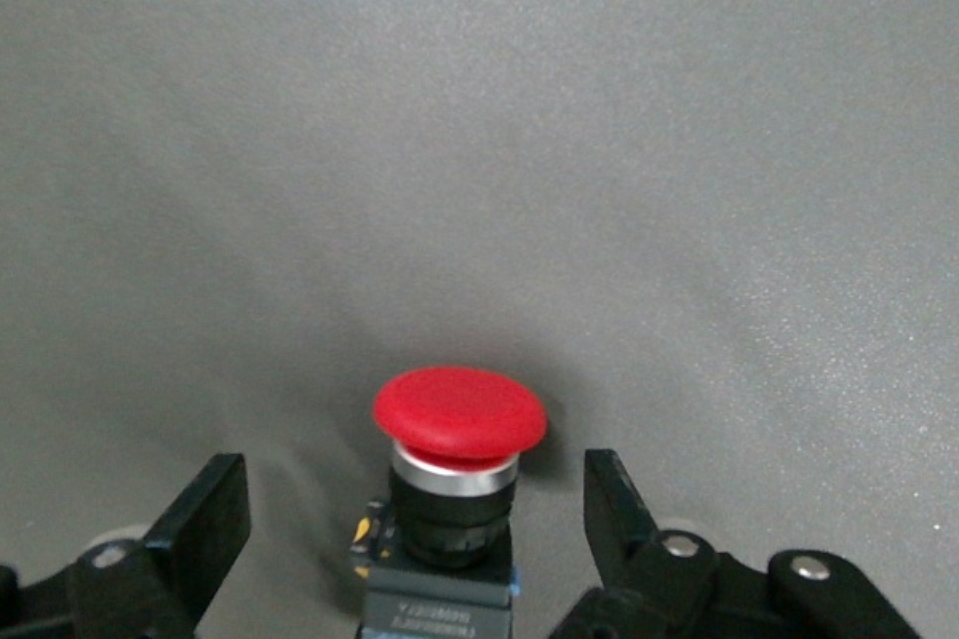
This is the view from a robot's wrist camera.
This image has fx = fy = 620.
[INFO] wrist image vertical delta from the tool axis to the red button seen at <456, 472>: 22 mm up
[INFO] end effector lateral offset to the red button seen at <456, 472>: 10 mm right
